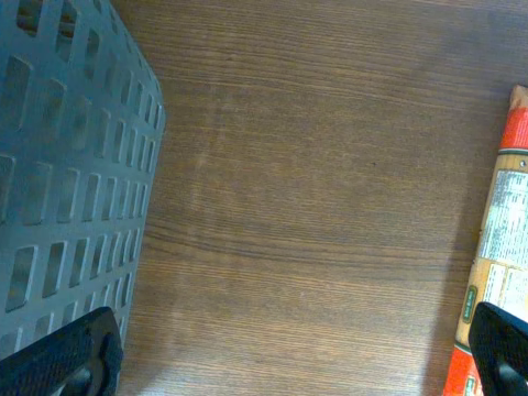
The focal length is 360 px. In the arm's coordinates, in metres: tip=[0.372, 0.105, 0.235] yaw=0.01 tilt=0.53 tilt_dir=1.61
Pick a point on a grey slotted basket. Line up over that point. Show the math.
Grey slotted basket: at (55, 117)
Where the gripper would land: (299, 253)
Offset right in the picture ≈ -0.122 m
Offset up in the picture ≈ 0.079 m
Picture right, in the arm's axes = (cos(yaw), sin(yaw)) = (cos(0.01), sin(0.01)) = (1.000, 0.010)
Picture up, in the arm's axes = (-sin(yaw), cos(yaw)) = (-0.010, 1.000)
Move = offset right × picture right + offset up × picture up = -0.122 × (1.000, 0.010) + 0.079 × (-0.010, 1.000) = (-0.123, 0.078) m
New position = tip + move = (0.372, 0.105) + (-0.123, 0.078) = (0.249, 0.183) m
Distance to move = √((-0.123)² + 0.078²) = 0.146 m
Lined up before the move (within 0.02 m)? 0.146 ≥ 0.02, so no
